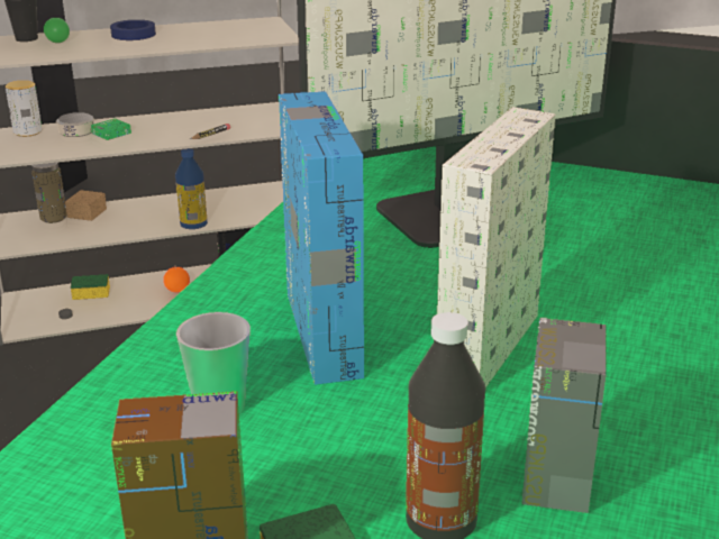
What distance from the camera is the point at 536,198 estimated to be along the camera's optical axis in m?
1.147

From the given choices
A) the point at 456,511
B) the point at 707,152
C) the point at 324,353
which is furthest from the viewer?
the point at 707,152

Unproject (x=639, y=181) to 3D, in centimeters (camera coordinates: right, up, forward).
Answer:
(46.5, 14.6, 165.4)

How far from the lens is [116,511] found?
95.3 cm

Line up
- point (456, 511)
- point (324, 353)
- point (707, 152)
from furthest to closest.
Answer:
point (707, 152)
point (324, 353)
point (456, 511)

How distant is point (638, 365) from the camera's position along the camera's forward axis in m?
1.166

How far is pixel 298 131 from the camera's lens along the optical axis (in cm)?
107.7

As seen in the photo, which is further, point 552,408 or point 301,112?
point 301,112

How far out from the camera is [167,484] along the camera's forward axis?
791mm

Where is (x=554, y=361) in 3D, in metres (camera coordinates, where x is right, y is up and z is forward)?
(0.173, -0.081, 0.889)

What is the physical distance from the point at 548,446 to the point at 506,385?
8.53 inches

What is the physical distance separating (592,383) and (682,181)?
2.887 ft

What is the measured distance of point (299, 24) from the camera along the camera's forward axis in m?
1.294

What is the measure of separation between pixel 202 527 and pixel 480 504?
0.280 m

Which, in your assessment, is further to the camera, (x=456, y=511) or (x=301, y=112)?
(x=301, y=112)

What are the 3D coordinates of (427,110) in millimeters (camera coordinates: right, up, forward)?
(97, 226, 1429)

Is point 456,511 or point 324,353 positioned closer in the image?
point 456,511

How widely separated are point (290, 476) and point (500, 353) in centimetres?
29.8

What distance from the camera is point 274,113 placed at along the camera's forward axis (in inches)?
101.52

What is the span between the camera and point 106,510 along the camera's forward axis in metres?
0.955

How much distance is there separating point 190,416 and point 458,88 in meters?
0.790

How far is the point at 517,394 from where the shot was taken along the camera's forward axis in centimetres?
111.5

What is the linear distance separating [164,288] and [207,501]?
1941 millimetres
